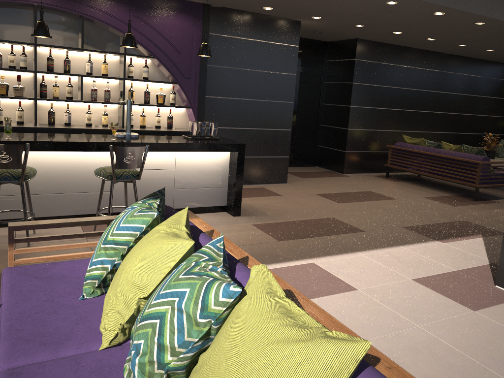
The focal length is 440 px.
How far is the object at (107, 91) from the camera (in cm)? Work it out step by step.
Edge pixels: (107, 81), (107, 102)
True size ≈ 29.0 cm
Apparent size = 102 - 81 = 21 px
Depth = focal length * true size / apparent size = 440 * 29.0 / 21 = 607.6 cm
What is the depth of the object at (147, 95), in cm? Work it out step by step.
Edge pixels: (147, 84), (146, 104)
True size ≈ 29.4 cm
Apparent size = sqrt((147 - 146)^2 + (104 - 84)^2) = 20 px
Depth = focal length * true size / apparent size = 440 * 29.4 / 20 = 646.8 cm
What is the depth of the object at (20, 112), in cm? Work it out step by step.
Edge pixels: (20, 100), (20, 124)
True size ≈ 30.9 cm
Apparent size = 124 - 100 = 24 px
Depth = focal length * true size / apparent size = 440 * 30.9 / 24 = 566.5 cm
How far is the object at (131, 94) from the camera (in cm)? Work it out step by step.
Edge pixels: (132, 83), (132, 104)
True size ≈ 30.0 cm
Apparent size = 104 - 83 = 21 px
Depth = focal length * true size / apparent size = 440 * 30.0 / 21 = 628.6 cm
